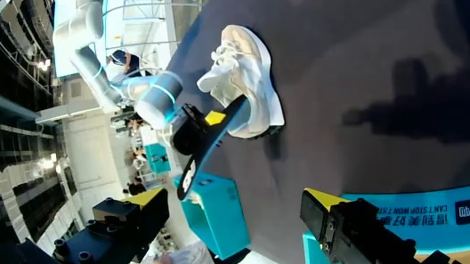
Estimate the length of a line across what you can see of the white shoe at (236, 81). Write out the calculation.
True size ≈ 15.4 cm
Opposite edges: (201, 90), (269, 74)
Apparent size = √((269 − 201)² + (90 − 74)²) = 70 px
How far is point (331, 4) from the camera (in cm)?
26.0
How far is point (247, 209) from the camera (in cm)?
61.2
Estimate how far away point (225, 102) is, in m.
0.433
